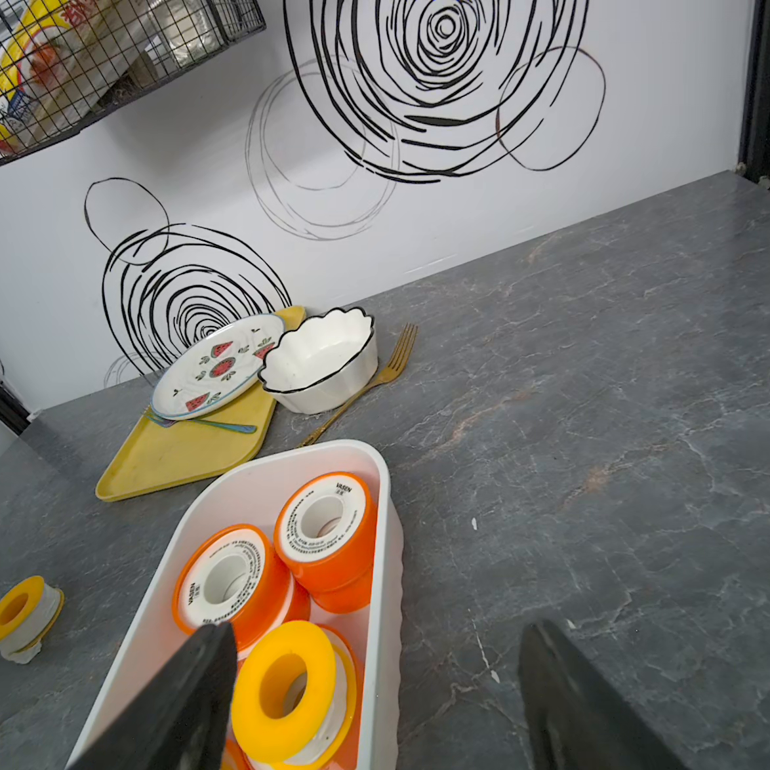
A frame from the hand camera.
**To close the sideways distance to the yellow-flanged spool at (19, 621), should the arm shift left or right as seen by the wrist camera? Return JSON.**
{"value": "left"}

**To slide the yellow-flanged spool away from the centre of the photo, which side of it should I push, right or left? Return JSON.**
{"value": "right"}

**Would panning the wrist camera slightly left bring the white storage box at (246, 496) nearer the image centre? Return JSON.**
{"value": "yes"}

